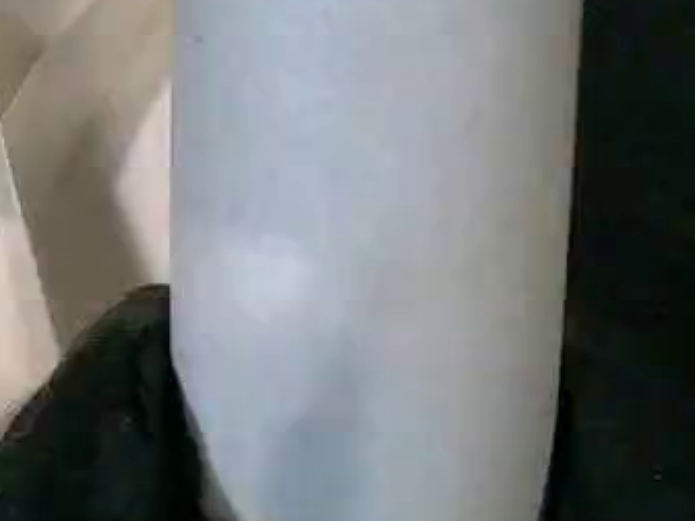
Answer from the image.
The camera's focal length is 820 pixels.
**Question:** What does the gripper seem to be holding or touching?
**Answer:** a smooth, pale, tube-like object

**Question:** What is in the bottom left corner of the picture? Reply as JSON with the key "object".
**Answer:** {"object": "a dark rounded shape, likely a gripper finger"}

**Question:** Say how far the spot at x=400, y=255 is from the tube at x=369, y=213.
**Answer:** Approximately 5 millimetres

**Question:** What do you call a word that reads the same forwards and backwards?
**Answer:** a palindrome

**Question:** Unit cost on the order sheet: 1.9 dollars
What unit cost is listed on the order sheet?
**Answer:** The order sheet lists a unit cost of 1.9 dollars.

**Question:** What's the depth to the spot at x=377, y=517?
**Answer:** Approximately 75 millimetres

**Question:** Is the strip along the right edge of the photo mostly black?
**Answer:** Yes, the right edge of the photo is mostly black.

